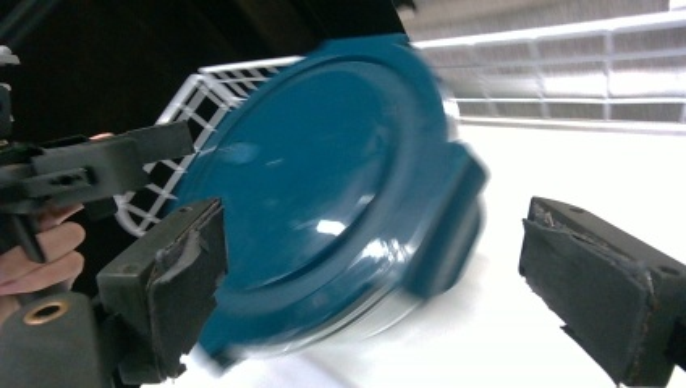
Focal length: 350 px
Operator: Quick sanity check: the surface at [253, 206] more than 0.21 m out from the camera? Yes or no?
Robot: no
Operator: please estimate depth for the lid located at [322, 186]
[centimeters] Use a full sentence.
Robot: Relative to the camera, the lid located at [322, 186] sits at a depth of 13.6 cm.
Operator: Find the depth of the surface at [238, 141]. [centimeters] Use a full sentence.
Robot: Measured from the camera, the surface at [238, 141] is 18.9 cm away.
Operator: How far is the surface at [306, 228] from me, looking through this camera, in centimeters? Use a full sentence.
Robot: The range from the camera to the surface at [306, 228] is 12.9 cm.
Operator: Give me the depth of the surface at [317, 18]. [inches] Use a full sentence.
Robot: From the viewpoint of this photo, the surface at [317, 18] is 57.3 in away.
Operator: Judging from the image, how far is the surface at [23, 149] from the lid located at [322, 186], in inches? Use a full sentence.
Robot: A string stretched from the surface at [23, 149] to the lid located at [322, 186] would measure 7.3 in.
